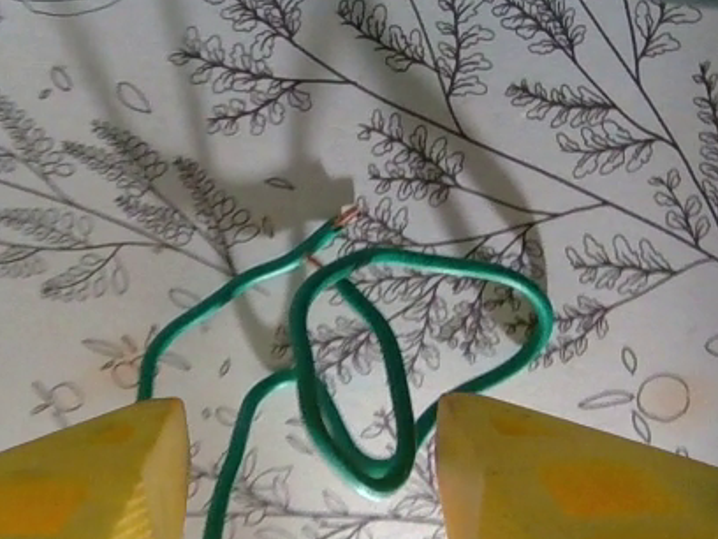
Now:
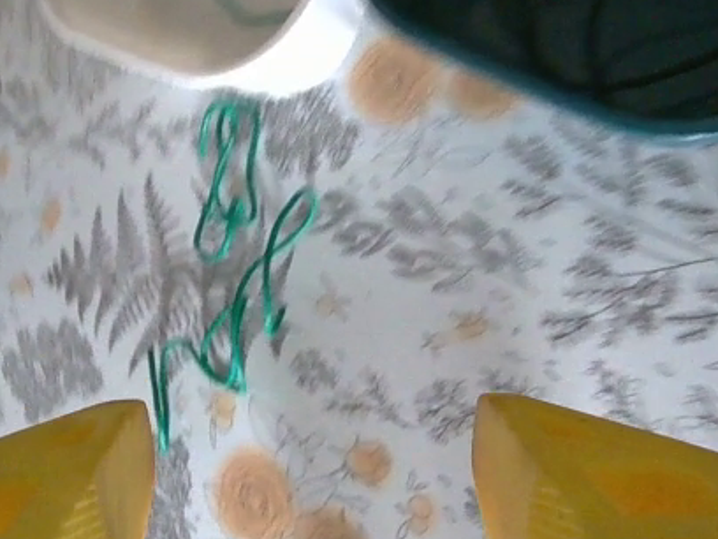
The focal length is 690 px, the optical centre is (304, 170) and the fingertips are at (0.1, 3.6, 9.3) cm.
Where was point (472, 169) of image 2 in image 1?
[103, 18]
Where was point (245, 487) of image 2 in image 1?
out of view
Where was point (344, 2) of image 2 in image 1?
out of view
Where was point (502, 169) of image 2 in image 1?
[172, 17]
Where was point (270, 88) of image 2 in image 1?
out of view
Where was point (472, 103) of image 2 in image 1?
out of view
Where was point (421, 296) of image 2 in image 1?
[21, 308]
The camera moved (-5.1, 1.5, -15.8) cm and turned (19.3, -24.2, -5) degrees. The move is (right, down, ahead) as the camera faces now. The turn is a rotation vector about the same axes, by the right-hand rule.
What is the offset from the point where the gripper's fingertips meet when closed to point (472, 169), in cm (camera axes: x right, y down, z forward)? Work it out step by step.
Match in image 1: (103, 18)
Lens distortion: small
With the camera's turn undone = (103, 18) rotated by (-19.3, 24.2, 5) degrees = (407, 254)
Shift in y = 254 - 169 = 85 px
Pixels from centre = 254 - 170 = 84 px
Depth = (focal length * move down - pixels from centre * move ahead) / shift = (690 * 1.5 - 84 * (-15.8)) / 85 = (1035 - (-1327.2)) / 85 = 2362.2 / 85 = 27.8 cm
Right of the camera = (x - centre x) * depth / focal length = (472 - 304) * 27.8 / 690 = 6.8 cm
Down from the camera = (y - centre y) * depth / focal length = (169 - 170) * 27.8 / 690 = 0.0 cm
From the fingertips = (right, down, depth) - fingertips = (6.8, 0.0, 27.8) - (0.1, 3.6, 9.3) = (6.7, -3.6, 18.5) cm
Would the fingertips close on that exact spot? no
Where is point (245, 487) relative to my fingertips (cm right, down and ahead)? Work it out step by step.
Match in image 1: out of view, so can't triangulate
Depth ≈ 30.1 cm
Right of the camera = (x - centre x) * depth / focal length = (245 - 304) * 30.1 / 690 = -2.6 cm
Down from the camera = (y - centre y) * depth / focal length = (487 - 170) * 30.1 / 690 = 13.8 cm
From the fingertips = (right, down, depth) - fingertips = (-2.6, 13.8, 30.1) - (0.1, 3.6, 9.3) = (-2.7, 10.2, 20.8) cm
Would the fingertips close on that exact spot? no
